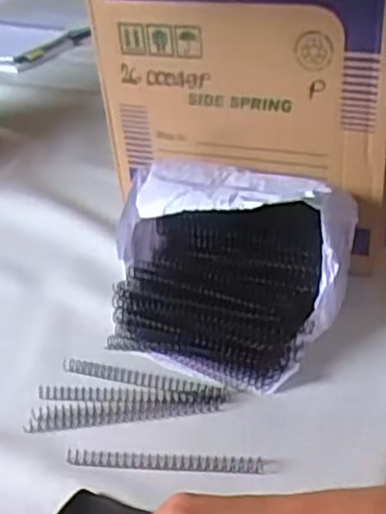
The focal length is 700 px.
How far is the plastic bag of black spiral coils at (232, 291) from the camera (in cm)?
61.5
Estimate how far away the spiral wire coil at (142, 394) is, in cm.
58.6
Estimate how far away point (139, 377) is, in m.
0.592
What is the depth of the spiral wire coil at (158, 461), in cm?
52.6
